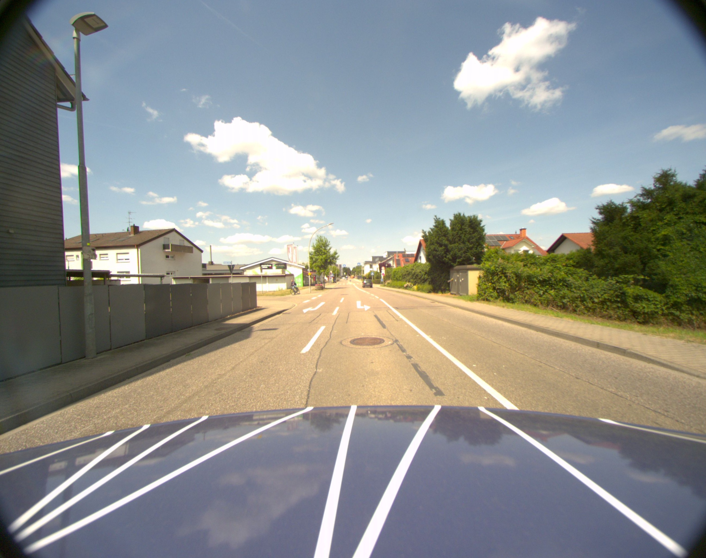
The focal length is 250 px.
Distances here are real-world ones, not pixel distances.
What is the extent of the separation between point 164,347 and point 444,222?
61.0 ft

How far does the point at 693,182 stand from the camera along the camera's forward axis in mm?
13754

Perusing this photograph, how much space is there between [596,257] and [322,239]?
1249 inches

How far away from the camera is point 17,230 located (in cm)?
617

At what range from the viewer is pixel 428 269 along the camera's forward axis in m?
23.8

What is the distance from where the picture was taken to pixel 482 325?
27.9 ft

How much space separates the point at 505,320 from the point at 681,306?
10.2 meters

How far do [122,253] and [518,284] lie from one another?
49.9 m

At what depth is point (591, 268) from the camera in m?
14.8

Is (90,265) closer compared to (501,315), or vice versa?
(90,265)

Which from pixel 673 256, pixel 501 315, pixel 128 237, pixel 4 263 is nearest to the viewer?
pixel 4 263

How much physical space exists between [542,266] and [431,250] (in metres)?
7.61

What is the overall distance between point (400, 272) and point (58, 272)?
109 ft

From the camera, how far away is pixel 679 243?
12.1 m

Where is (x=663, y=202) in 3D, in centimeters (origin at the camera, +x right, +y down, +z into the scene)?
(1589, -408, 1274)

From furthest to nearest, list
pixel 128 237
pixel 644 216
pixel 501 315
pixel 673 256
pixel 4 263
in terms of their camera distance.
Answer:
pixel 128 237, pixel 644 216, pixel 673 256, pixel 501 315, pixel 4 263

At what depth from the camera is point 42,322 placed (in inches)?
169

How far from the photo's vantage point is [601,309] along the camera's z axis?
12.3 metres

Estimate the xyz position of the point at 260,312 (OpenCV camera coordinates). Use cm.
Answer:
(-481, 160, 1273)

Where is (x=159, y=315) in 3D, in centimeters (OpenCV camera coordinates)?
(-539, 93, 685)

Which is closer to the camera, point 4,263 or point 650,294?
point 4,263

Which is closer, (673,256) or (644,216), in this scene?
(673,256)

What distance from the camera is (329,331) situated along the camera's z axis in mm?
8106
